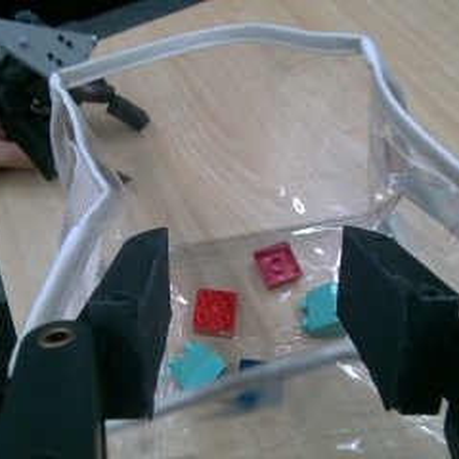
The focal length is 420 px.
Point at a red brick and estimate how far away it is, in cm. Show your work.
Pixel: (215, 310)
Edge pixels: (215, 289), (215, 335)
Apparent size = 335 - 289 = 46 px
Physical size ≈ 3.5 cm
Distance = focal length · physical size / apparent size = 420 · 3.5 / 46 = 32.0 cm
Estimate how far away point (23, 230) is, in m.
0.384
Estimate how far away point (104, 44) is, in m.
0.499
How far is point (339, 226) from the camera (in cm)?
36.5
